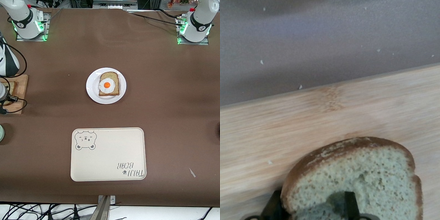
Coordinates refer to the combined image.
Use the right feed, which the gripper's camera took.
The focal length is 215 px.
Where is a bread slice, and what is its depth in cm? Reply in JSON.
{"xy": [373, 174], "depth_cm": 15.1}
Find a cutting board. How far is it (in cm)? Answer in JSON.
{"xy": [318, 119], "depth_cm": 15.0}
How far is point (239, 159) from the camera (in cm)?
14.2
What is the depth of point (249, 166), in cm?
14.5
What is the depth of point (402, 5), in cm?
16.1
